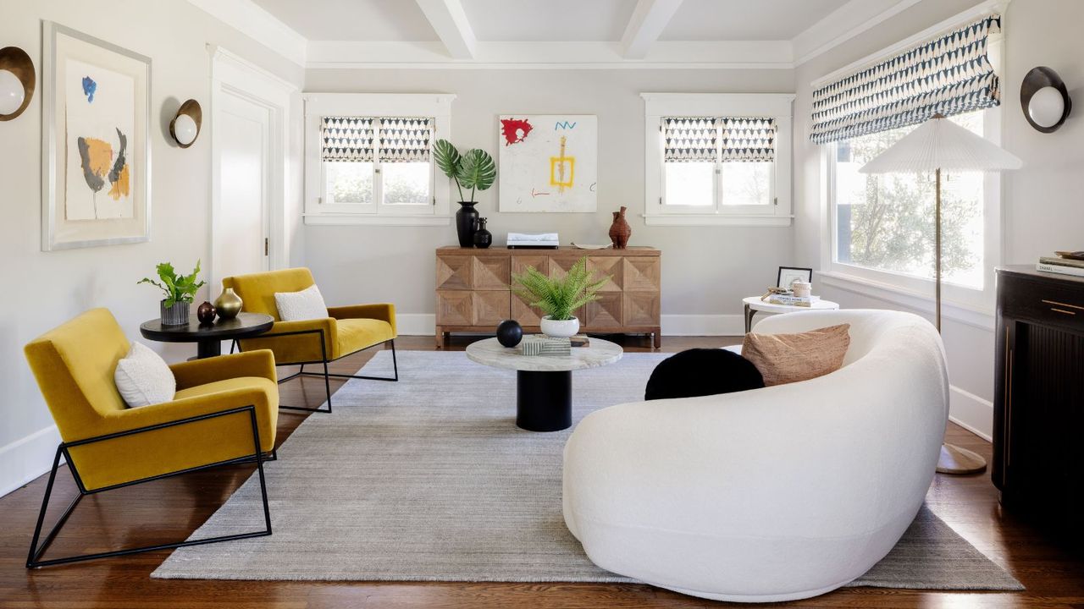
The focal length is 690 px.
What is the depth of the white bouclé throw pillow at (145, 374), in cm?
249.6
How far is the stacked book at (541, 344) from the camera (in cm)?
351.0
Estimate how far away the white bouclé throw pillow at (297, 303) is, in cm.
432.8
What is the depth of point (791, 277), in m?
5.309
